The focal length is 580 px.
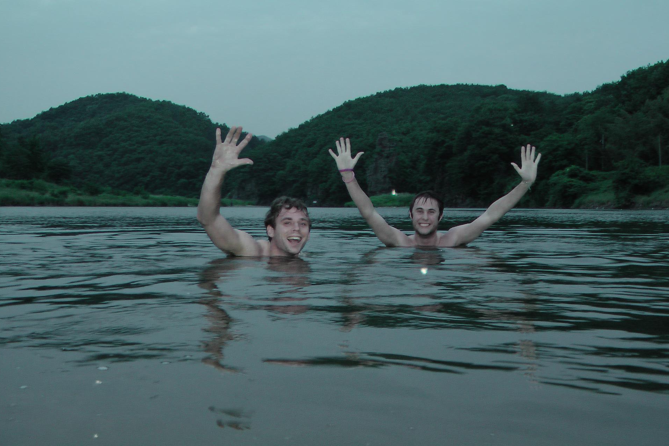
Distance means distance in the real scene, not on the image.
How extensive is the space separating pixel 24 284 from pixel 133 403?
127 inches

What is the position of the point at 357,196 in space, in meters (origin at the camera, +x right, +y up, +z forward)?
(0.27, 0.31, 6.88)

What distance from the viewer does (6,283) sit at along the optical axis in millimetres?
4581

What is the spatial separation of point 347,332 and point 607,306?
186 cm

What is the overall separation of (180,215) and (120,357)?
26.2 metres

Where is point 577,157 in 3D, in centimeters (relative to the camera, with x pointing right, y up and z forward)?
(2389, 647, 5664)

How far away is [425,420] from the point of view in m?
1.74

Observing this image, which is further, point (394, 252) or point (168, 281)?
point (394, 252)

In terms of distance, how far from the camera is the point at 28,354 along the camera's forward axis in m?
2.42

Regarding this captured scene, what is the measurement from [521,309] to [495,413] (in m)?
1.84

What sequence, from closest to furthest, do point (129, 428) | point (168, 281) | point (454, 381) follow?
point (129, 428) < point (454, 381) < point (168, 281)

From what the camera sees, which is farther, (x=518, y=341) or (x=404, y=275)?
(x=404, y=275)

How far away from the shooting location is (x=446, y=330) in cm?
291

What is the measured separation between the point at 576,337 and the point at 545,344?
0.26m

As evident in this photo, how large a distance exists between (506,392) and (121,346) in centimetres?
164

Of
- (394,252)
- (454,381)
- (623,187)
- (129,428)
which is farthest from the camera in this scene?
(623,187)

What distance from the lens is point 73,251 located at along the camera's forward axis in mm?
7518

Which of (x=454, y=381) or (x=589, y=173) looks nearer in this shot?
(x=454, y=381)

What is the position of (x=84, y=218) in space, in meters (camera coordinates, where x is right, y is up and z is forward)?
(-8.69, 0.14, 19.95)

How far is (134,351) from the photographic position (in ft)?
8.12

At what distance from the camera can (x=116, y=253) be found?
23.9 feet

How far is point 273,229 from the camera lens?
653 cm

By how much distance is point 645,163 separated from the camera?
146 feet
